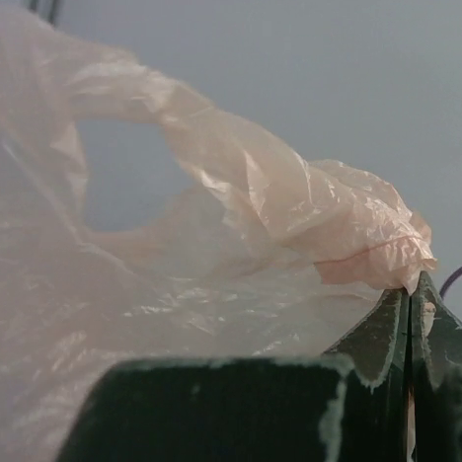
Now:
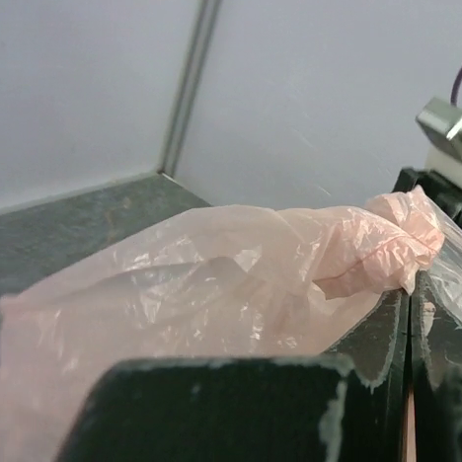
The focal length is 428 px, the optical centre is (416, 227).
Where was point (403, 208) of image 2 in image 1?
moved
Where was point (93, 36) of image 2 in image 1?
out of view
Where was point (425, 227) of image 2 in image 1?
moved
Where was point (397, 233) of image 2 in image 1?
moved
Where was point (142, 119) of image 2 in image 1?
out of view
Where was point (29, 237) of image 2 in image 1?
out of view
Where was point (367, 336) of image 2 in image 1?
on the gripper
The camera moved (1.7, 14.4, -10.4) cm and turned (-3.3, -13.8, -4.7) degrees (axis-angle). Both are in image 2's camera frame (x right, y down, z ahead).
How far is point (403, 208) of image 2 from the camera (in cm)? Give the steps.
Same point in image 1: it moved, so can't triangulate
Depth ≈ 14.3 cm
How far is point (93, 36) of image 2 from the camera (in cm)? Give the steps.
Same point in image 1: out of view, so can't triangulate
Depth ≈ 67.6 cm
